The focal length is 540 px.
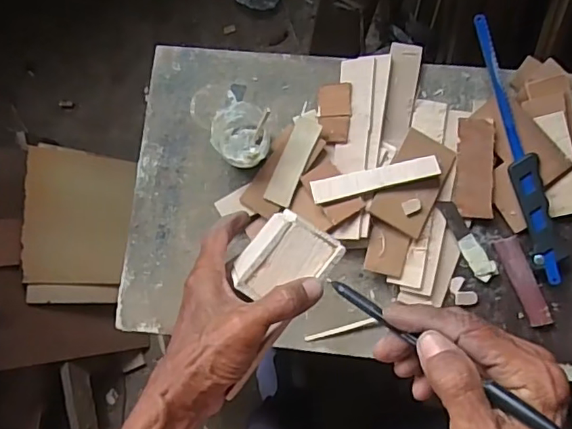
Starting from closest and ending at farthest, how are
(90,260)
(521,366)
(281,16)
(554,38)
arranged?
(521,366), (554,38), (90,260), (281,16)

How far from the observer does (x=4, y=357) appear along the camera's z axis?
94.8cm

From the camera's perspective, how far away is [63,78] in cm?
128.0

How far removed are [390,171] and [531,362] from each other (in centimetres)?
33.1

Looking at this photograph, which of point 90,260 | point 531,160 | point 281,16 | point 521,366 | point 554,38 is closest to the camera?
point 521,366

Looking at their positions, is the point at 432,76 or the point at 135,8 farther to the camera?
the point at 135,8

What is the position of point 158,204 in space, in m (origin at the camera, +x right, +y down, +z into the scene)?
(-0.151, -0.012, 0.641)

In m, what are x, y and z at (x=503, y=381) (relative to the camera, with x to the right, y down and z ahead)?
(0.112, 0.086, 0.277)

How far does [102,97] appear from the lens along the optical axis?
4.171ft

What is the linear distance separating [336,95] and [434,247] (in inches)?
8.16

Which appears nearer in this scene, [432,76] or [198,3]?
[432,76]

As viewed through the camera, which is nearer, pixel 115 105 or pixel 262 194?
pixel 262 194

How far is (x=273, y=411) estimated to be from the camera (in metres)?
0.888

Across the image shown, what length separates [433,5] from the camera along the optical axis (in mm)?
1054

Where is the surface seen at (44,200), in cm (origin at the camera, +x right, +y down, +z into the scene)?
(-44.2, -2.5, 98.9)

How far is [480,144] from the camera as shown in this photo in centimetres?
59.0

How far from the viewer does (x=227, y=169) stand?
64.1cm

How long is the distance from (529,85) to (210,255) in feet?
1.385

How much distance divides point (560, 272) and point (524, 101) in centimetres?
19.1

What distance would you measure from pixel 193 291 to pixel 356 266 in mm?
286

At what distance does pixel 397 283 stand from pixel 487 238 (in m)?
0.114

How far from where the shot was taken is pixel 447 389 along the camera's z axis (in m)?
0.270

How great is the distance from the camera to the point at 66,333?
1.008 m
